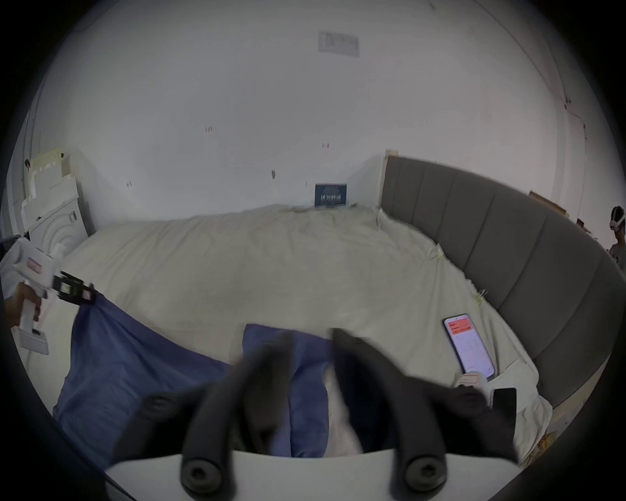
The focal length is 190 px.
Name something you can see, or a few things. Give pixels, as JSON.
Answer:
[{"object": "lit phone", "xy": [469, 345]}, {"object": "shirt", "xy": [135, 367]}]

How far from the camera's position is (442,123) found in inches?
31.54

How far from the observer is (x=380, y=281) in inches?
16.47

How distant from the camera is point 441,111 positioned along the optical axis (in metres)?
0.758

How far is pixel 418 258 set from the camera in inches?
19.18

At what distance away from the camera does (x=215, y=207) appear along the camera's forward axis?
933 mm

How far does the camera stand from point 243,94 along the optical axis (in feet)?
2.157

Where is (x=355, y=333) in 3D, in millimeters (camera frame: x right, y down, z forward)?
(75, 147, 304)

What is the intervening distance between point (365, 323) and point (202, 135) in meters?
1.072

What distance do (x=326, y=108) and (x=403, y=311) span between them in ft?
3.098

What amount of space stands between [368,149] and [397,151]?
0.514 ft

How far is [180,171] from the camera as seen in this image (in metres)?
0.792

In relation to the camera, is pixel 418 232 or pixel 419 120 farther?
pixel 419 120

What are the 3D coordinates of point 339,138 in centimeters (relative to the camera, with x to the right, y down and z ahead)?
(13.8, -58.3, 84.1)

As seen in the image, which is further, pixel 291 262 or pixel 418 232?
pixel 418 232

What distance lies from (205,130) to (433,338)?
119.3cm

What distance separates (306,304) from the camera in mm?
365

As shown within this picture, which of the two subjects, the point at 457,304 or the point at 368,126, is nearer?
the point at 457,304
